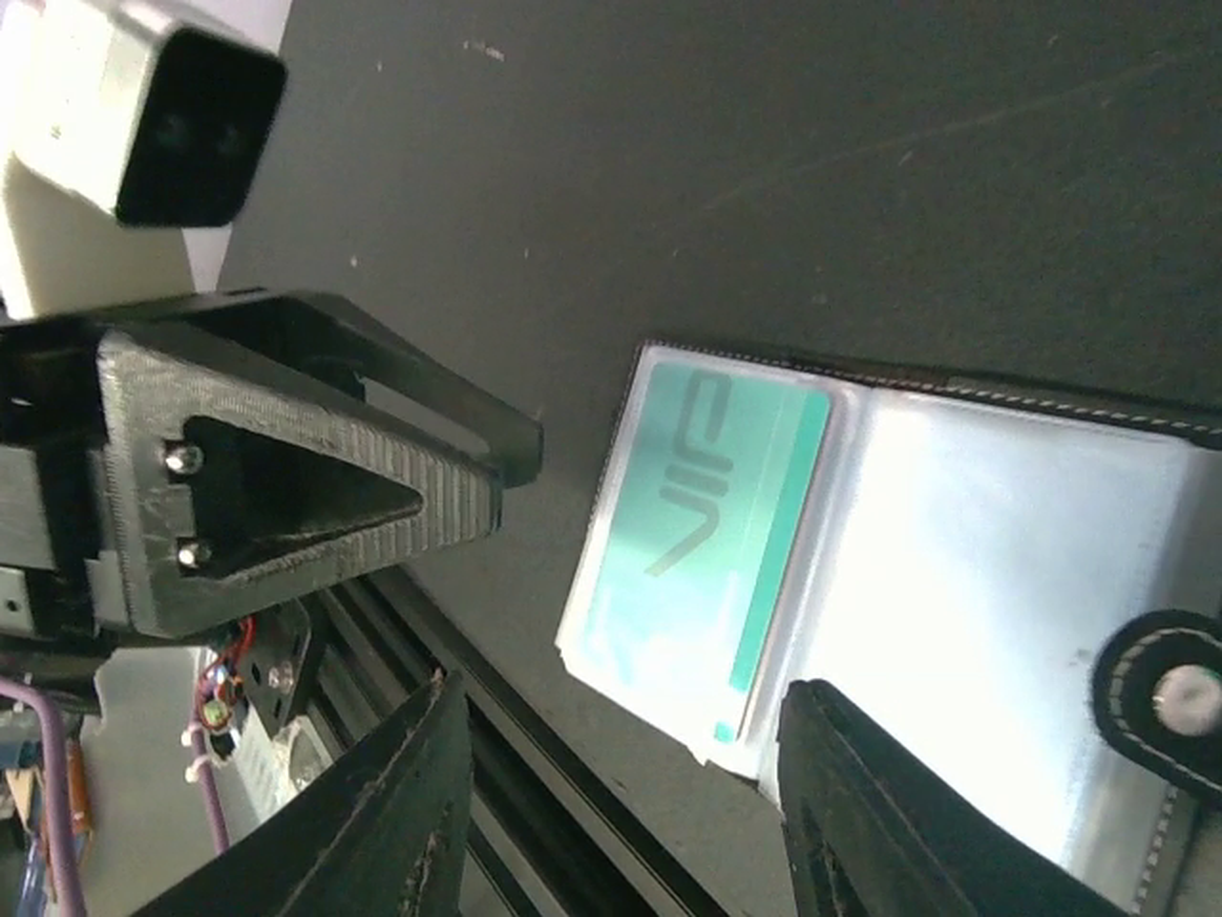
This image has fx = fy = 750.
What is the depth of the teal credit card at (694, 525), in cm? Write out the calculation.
Actual size ≈ 9.4 cm
Edges: (641, 716), (741, 363)
Size in pixels = √((741 - 641)² + (716 - 363)²) = 367 px
Depth = focal length · actual size / size in pixels = 750 · 9.4 / 367 = 19.2 cm
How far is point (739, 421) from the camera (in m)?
0.184
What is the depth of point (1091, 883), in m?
0.129
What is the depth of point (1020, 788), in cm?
13.4
